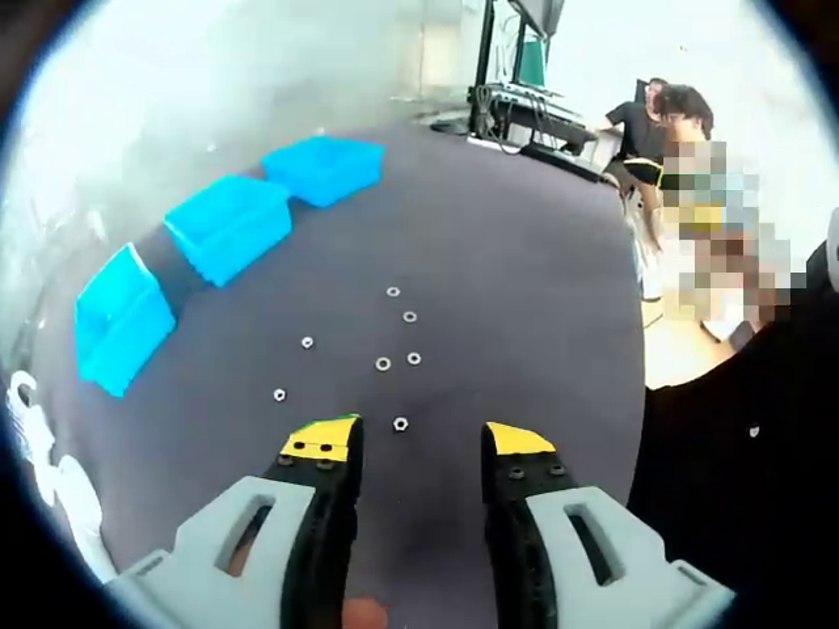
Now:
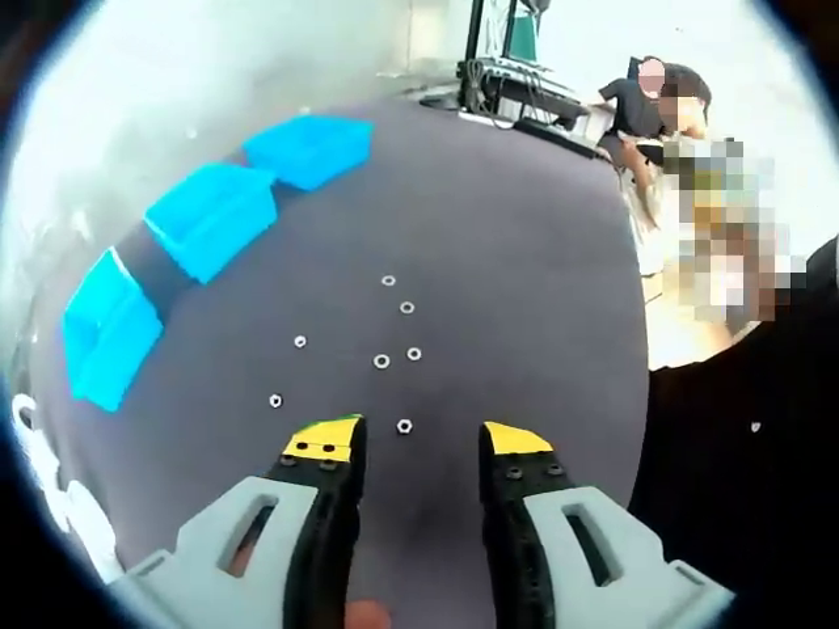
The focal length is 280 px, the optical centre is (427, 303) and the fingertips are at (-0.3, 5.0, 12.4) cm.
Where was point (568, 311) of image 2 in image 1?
[565, 322]
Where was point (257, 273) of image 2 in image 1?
[270, 280]
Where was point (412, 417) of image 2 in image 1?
[408, 415]
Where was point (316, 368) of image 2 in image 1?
[321, 367]
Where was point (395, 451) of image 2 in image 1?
[392, 450]
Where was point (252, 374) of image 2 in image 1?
[258, 372]
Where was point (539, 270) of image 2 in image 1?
[538, 285]
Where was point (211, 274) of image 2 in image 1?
[226, 279]
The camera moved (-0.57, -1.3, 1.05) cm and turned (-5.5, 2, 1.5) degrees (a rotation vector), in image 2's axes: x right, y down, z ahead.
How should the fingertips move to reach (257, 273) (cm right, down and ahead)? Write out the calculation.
Match in image 1: (270, 280)
Lens distortion: too large to triangulate
Estimated depth ≈ 21.1 cm
Right of the camera ≈ -14.9 cm
Down from the camera ≈ -2.6 cm
From the fingertips = (right, down, depth) - fingertips = (-14.9, -2.6, 21.1) - (-0.3, 5.0, 12.4) = (-14.6, -7.6, 8.7) cm
If I closed now, would that point be between the fingertips? no
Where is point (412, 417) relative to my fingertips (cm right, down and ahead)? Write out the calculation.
Match in image 1: (408, 415)
Lens distortion: small
With the camera's turn undone = (408, 415) rotated by (5.5, -2, -1.5) degrees = (401, 386)
Shift in y = 386 - 417 = -31 px
Pixels from centre = 386 - 303 = 83 px
Depth = (focal length · move down - pixels from centre · move ahead) / shift = (280 · (-1.3) - 83 · 1.05) / (-31) = (-364 - 87.15) / (-31) = -451.15 / (-31) = 14.6 cm
Right of the camera ≈ -0.8 cm
Down from the camera ≈ 6.3 cm
From the fingertips = (right, down, depth) - fingertips = (-0.8, 6.3, 14.6) - (-0.3, 5.0, 12.4) = (-0.5, 1.3, 2.2) cm
If I closed now, would that point be between the fingertips? no
